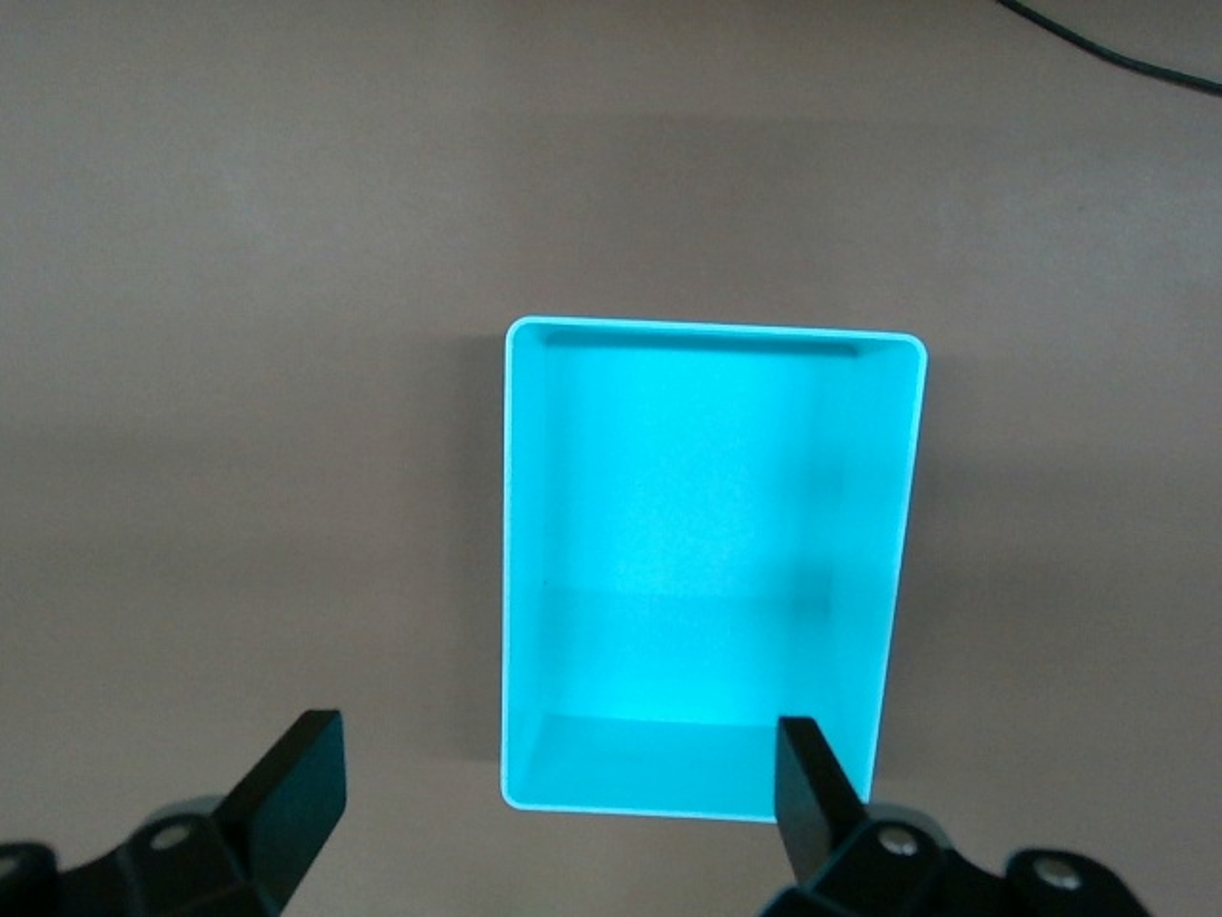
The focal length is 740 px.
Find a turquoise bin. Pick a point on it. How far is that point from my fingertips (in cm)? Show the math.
Where the fingertips would meet: pixel (567, 730), depth ~ 16.4 cm
Turquoise bin: pixel (711, 476), depth ~ 53.3 cm
Forward = object depth - fingertip depth = 53.3 - 16.4 = 36.9 cm
Right of the fingertips ~ 8.0 cm
Down from the fingertips ~ -4.9 cm
Straight-line distance = sqrt(forward**2 + right**2 + down**2) = sqrt(36.9**2 + 8.0**2 + (-4.9)**2) = 38.1 cm
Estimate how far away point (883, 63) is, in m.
0.476
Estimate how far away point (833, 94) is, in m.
0.481
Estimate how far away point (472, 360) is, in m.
0.523
